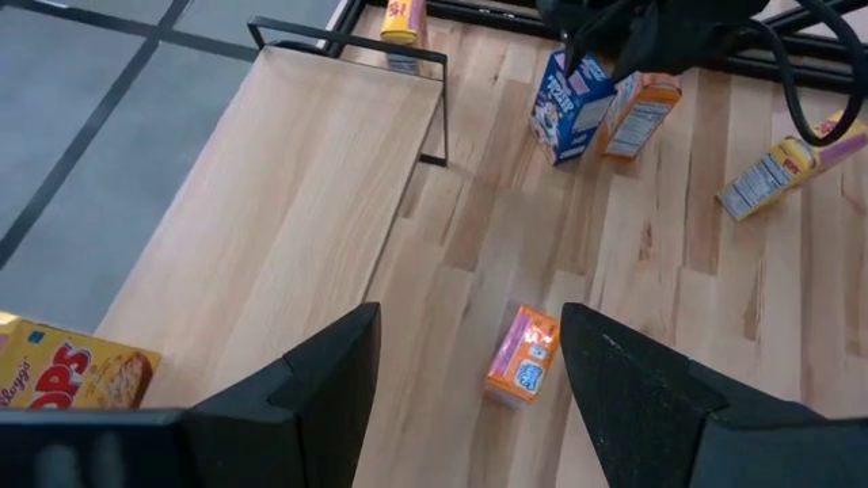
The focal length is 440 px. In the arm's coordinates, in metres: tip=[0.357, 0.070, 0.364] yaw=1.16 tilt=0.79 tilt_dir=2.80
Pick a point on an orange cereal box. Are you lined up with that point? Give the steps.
Orange cereal box: at (529, 347)
Going straight down, the gripper lands at: (471, 421)
Offset right in the image ≈ 0.048 m
Offset up in the image ≈ 0.048 m
Image right, in the arm's axes = (cos(yaw), sin(yaw)) = (cos(1.16), sin(1.16)) = (0.399, 0.917)
Image up, in the arm's axes = (-sin(yaw), cos(yaw)) = (-0.917, 0.399)
Move = offset right × image right + offset up × image up = 0.048 × (0.399, 0.917) + 0.048 × (-0.917, 0.399) = (-0.025, 0.063) m
New position = tip + move = (0.357, 0.070) + (-0.025, 0.063) = (0.332, 0.133) m
Distance to move = √((-0.025)² + 0.063²) = 0.068 m
Lined up (within 0.02 m)? 0.068 ≥ 0.02, so no
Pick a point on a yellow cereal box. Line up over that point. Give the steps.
Yellow cereal box: at (68, 370)
Going straight down, the gripper lands at: (471, 421)
Offset right in the image ≈ -0.239 m
Offset up in the image ≈ 0.014 m
Image right, in the arm's axes = (cos(yaw), sin(yaw)) = (cos(1.16), sin(1.16)) = (0.399, 0.917)
Image up, in the arm's axes = (-sin(yaw), cos(yaw)) = (-0.917, 0.399)
Move = offset right × image right + offset up × image up = -0.239 × (0.399, 0.917) + 0.014 × (-0.917, 0.399) = (-0.108, -0.214) m
New position = tip + move = (0.357, 0.070) + (-0.108, -0.214) = (0.249, -0.144) m
Distance to move = √((-0.108)² + (-0.214)²) = 0.240 m
Already lined up (within 0.02 m)? 0.240 ≥ 0.02, so no
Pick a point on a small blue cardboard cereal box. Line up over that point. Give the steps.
Small blue cardboard cereal box: at (574, 99)
Going straight down, the gripper lands at: (471, 421)
Offset right in the image ≈ 0.115 m
Offset up in the image ≈ 0.303 m
Image right, in the arm's axes = (cos(yaw), sin(yaw)) = (cos(1.16), sin(1.16)) = (0.399, 0.917)
Image up, in the arm's axes = (-sin(yaw), cos(yaw)) = (-0.917, 0.399)
Move = offset right × image right + offset up × image up = 0.115 × (0.399, 0.917) + 0.303 × (-0.917, 0.399) = (-0.232, 0.226) m
New position = tip + move = (0.357, 0.070) + (-0.232, 0.226) = (0.125, 0.296) m
Distance to move = √((-0.232)² + 0.226²) = 0.324 m
Already lined up (within 0.02 m)? 0.324 ≥ 0.02, so no
